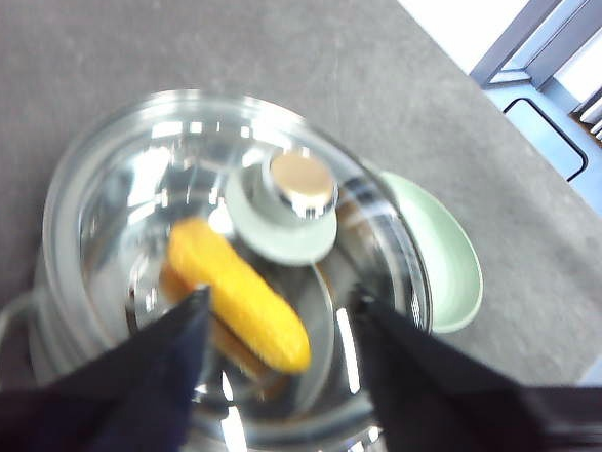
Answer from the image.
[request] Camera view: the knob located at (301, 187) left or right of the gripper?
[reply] Right.
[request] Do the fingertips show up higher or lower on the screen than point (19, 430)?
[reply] Higher.
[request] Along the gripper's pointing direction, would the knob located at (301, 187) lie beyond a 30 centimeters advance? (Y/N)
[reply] N.
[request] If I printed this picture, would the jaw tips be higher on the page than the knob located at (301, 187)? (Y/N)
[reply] N.
